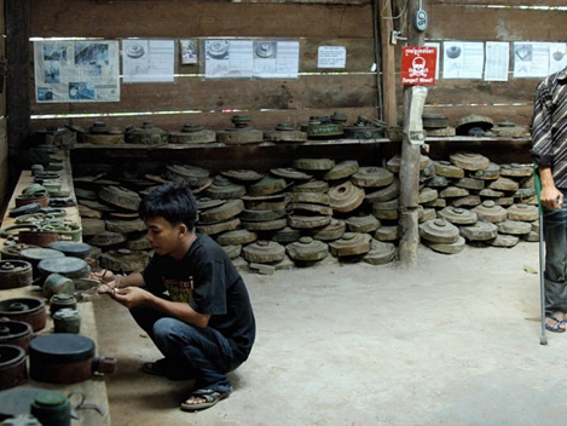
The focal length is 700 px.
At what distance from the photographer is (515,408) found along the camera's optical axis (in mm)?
3706

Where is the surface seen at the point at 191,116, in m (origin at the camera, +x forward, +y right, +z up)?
(6.77, -0.88, 0.92)

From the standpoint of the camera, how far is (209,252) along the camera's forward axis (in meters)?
3.47

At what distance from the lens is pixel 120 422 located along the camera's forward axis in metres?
3.50

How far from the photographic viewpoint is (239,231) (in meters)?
6.67

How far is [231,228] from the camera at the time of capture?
659 cm

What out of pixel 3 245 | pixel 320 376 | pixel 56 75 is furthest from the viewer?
pixel 56 75

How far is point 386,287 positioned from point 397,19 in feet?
9.09

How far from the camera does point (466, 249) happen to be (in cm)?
717

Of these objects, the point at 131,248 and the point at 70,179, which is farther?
the point at 131,248

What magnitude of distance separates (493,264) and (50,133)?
427 centimetres

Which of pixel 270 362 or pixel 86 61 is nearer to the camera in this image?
pixel 270 362

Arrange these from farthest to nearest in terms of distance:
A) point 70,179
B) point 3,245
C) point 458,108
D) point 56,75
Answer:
point 458,108
point 56,75
point 70,179
point 3,245

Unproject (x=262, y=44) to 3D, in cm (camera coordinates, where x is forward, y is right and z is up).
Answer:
(686, -20, 165)

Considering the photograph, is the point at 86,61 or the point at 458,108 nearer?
the point at 86,61

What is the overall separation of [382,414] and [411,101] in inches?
137

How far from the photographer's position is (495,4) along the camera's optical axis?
748cm

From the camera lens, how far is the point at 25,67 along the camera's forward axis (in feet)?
20.1

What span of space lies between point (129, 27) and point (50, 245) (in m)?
3.79

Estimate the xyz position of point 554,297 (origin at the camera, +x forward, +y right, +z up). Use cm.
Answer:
(489, 191, -59)

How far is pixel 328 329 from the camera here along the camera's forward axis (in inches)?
197

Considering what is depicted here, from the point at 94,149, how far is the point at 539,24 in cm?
493

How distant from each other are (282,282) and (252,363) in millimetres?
1966
